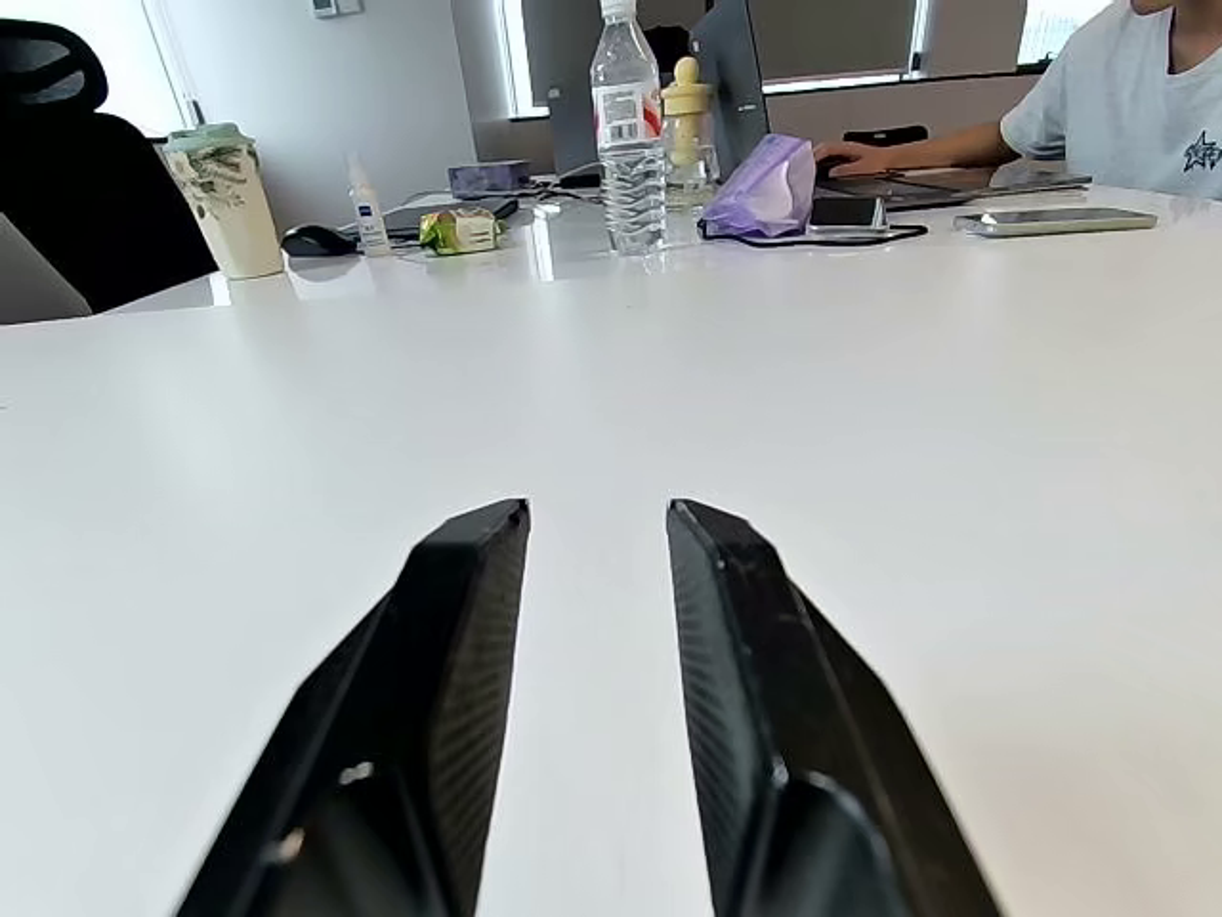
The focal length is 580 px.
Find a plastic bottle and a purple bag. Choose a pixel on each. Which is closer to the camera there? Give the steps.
Plastic bottle: at (625, 86), depth: about 56.1 cm
Purple bag: at (766, 199), depth: about 64.5 cm
Depths: 56.1 < 64.5
Closer to the camera: plastic bottle
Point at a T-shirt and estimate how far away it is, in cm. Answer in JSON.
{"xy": [1131, 123], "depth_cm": 82.4}
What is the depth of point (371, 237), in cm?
76.8
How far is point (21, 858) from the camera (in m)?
0.131
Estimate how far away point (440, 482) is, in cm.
26.0
